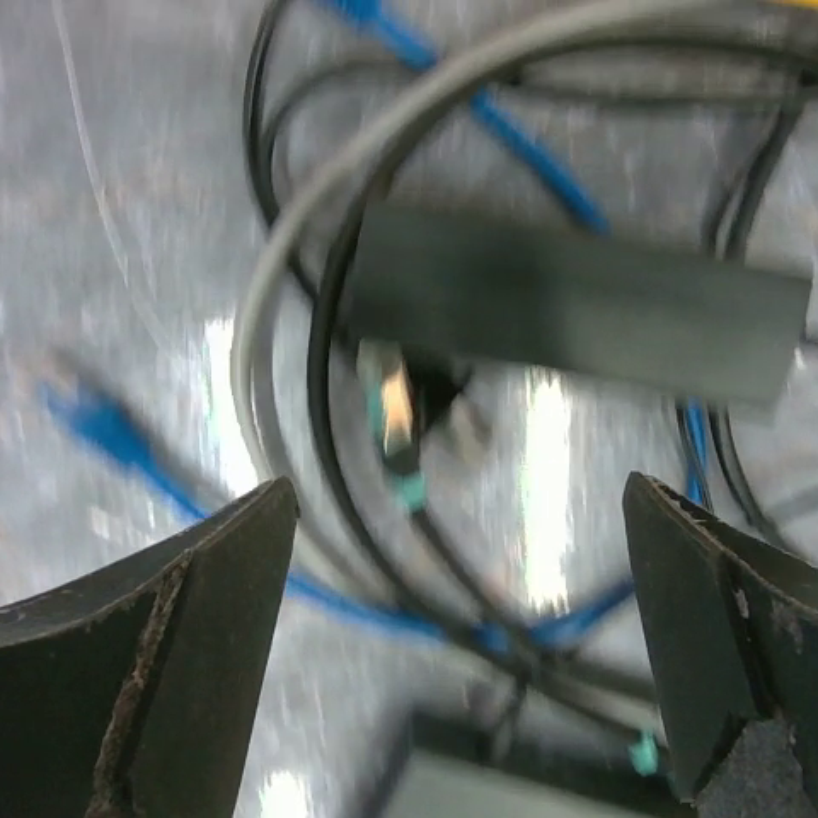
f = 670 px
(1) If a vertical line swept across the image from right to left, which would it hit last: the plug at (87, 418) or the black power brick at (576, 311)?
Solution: the plug
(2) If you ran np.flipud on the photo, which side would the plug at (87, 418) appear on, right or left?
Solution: left
